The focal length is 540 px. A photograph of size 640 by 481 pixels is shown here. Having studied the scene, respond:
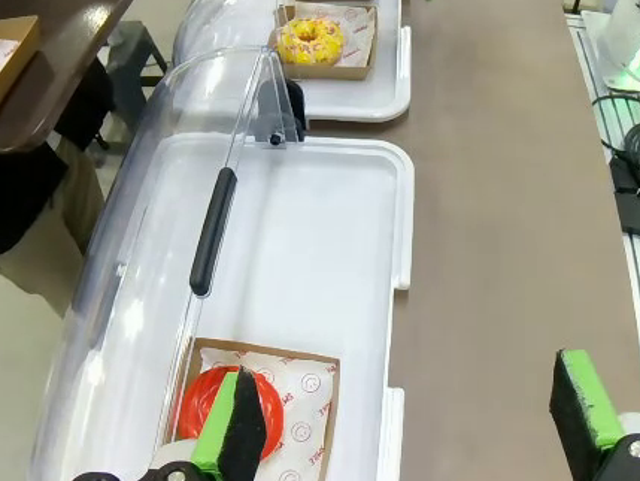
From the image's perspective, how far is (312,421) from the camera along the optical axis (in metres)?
0.466

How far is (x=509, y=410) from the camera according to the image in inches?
18.40

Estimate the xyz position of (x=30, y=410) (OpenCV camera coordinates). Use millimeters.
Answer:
(-844, 496, 1370)

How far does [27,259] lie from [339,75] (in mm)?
575

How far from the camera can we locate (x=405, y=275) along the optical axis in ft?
1.687

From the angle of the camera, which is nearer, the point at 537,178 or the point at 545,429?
the point at 545,429

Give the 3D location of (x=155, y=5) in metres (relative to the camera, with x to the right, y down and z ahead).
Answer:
(-0.749, -1.038, 2.195)

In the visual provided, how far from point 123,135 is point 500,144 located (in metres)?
1.487

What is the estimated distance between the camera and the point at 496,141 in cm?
62.7

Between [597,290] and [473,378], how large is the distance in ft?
0.558

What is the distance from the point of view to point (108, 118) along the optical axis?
5.717 feet

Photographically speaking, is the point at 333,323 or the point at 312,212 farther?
the point at 312,212

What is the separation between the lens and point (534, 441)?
1.474 feet

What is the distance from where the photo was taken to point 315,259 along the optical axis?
0.555 m

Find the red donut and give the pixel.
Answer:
[197, 413]

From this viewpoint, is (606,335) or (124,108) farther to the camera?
(124,108)

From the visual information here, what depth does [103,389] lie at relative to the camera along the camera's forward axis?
0.439 metres

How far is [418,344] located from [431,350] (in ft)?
0.047
